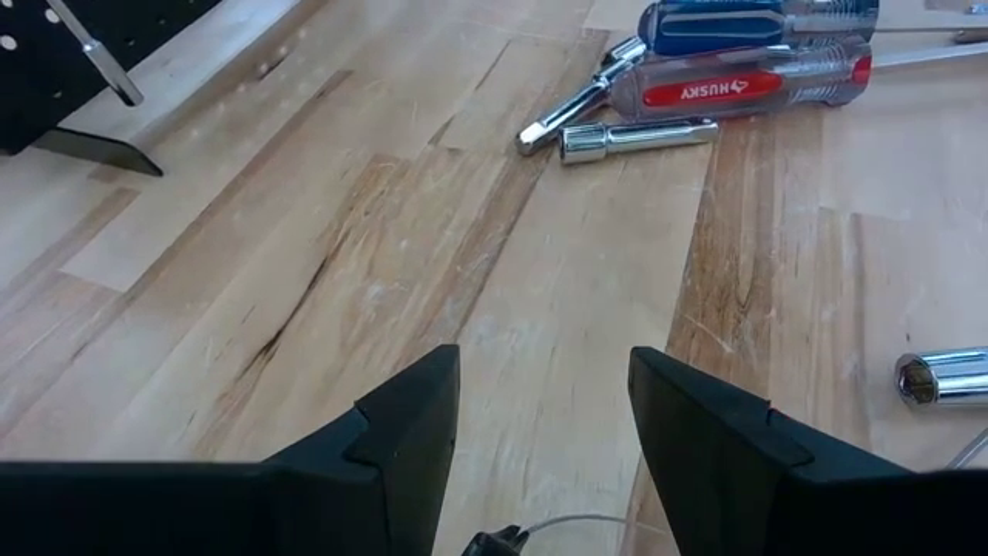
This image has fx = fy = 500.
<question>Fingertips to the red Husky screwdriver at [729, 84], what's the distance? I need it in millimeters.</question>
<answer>Approximately 174 millimeters.</answer>
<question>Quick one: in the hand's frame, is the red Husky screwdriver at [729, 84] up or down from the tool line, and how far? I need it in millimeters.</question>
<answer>63 millimeters up.</answer>
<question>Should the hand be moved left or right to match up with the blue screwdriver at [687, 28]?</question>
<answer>Right.</answer>
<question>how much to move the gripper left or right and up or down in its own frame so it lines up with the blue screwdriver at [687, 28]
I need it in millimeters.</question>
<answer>79 millimeters right, 89 millimeters up.</answer>
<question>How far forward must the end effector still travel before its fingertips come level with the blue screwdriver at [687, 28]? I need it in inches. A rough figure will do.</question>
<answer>Approximately 7 inches.</answer>
